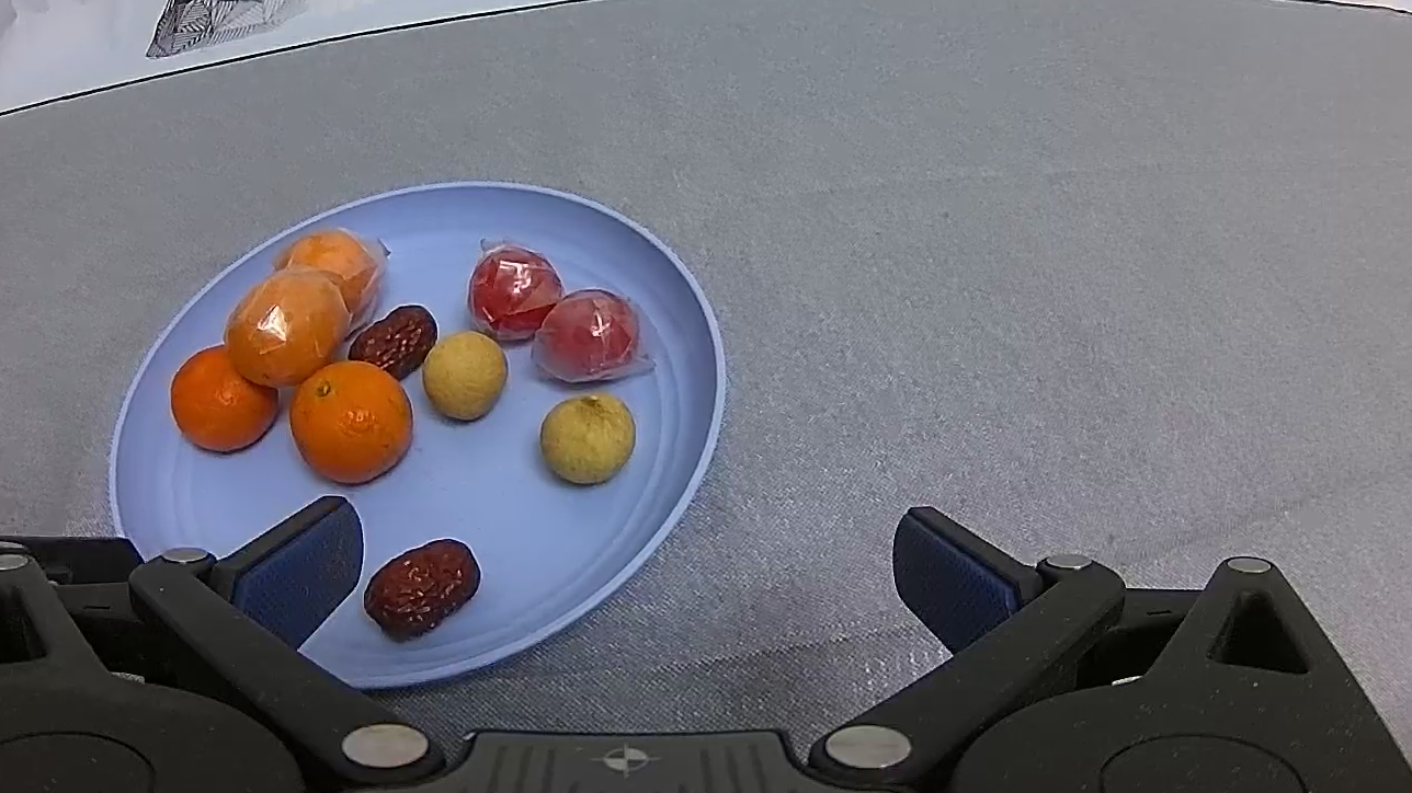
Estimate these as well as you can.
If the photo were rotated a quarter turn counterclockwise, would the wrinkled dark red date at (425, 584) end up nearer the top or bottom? bottom
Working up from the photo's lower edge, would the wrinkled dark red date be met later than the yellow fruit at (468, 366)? no
